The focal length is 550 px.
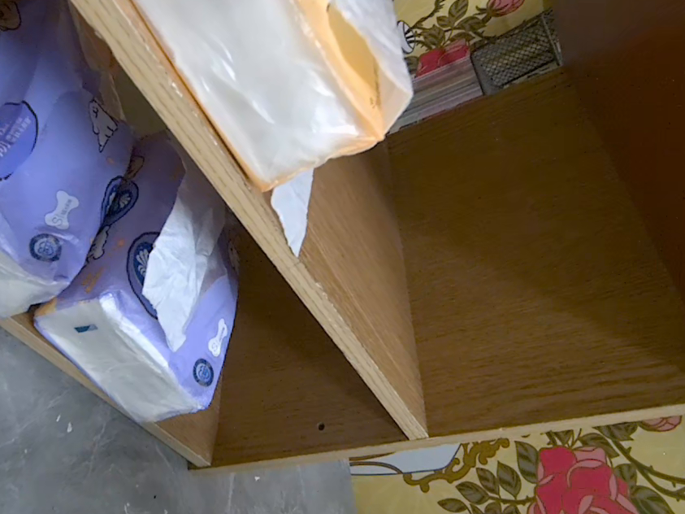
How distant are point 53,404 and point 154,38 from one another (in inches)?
8.55

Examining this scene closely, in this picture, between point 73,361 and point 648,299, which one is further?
point 648,299

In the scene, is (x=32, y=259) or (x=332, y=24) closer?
(x=332, y=24)

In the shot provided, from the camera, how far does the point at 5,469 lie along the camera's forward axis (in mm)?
245

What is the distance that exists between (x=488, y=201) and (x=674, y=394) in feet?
0.52

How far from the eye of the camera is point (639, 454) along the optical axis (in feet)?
2.20

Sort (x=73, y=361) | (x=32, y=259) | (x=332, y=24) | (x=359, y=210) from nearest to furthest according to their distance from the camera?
(x=332, y=24) < (x=32, y=259) < (x=73, y=361) < (x=359, y=210)

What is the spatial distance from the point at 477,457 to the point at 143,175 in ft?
1.85

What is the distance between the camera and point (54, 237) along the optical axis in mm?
231

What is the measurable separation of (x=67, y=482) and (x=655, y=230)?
34.9 centimetres

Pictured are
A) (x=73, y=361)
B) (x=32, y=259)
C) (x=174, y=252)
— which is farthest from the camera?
(x=73, y=361)

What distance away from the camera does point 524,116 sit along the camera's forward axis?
45.5cm

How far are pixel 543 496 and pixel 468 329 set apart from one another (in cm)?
40.0

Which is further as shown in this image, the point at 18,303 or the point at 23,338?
the point at 23,338

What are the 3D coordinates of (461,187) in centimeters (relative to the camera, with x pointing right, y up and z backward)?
(8.3, 5.0, -43.8)

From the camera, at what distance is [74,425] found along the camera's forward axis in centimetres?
29.4

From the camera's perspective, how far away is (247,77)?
163 millimetres

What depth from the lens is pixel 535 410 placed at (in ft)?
1.08

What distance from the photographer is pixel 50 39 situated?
0.25m

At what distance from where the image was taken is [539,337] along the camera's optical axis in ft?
1.15

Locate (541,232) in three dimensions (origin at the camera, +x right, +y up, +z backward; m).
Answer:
(0.122, 0.016, -0.390)

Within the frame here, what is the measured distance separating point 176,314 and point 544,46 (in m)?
0.67

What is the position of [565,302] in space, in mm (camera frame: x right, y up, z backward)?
(123, -24, -358)
